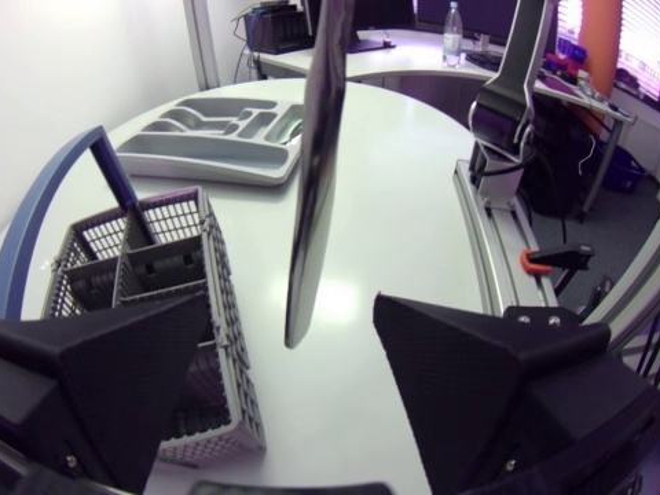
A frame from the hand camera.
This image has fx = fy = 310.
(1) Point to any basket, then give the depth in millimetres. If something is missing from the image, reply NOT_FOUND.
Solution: 140,268, 232 mm
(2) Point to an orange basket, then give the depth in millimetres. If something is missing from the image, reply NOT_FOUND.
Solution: NOT_FOUND
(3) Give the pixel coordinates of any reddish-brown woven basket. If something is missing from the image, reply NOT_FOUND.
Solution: NOT_FOUND
